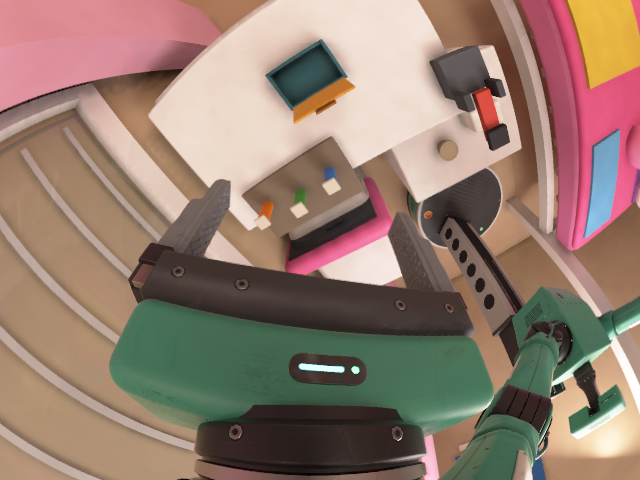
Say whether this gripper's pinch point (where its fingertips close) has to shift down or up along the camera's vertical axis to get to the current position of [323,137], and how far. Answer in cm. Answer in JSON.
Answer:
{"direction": "up", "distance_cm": 21.8}

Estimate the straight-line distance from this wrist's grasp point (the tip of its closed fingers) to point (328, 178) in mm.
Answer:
374

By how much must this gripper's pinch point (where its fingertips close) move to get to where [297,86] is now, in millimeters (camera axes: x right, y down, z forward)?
(-45, -312, 311)

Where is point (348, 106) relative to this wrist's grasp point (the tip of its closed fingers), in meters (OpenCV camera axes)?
(0.068, -0.279, 0.345)

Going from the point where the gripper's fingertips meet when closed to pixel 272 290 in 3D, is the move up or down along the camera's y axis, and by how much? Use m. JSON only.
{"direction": "down", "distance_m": 0.036}

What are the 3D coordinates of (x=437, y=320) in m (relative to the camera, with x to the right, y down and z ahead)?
(0.039, 0.027, 0.075)

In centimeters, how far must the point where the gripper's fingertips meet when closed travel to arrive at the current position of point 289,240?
88.5

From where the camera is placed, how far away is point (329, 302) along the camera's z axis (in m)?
0.073

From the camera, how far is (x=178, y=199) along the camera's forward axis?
537 millimetres

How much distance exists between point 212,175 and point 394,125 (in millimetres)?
473

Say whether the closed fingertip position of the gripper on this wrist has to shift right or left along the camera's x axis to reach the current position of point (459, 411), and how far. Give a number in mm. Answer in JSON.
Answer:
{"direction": "right", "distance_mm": 43}

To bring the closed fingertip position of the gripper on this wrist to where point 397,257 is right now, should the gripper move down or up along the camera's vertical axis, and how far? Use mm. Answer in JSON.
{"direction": "down", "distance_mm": 32}

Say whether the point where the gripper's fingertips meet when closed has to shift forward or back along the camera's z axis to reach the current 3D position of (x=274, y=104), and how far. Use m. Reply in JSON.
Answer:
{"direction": "forward", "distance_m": 0.340}

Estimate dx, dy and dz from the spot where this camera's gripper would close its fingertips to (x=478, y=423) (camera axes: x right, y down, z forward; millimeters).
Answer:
(216, 267, 62)

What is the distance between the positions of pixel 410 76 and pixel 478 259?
0.864m

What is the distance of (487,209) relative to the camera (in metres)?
1.246

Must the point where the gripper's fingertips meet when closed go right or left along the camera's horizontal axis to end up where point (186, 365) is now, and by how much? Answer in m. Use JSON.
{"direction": "left", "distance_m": 0.026}

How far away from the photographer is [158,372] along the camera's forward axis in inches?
1.68

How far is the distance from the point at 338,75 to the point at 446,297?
1.741 feet

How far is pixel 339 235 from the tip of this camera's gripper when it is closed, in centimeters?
68.9
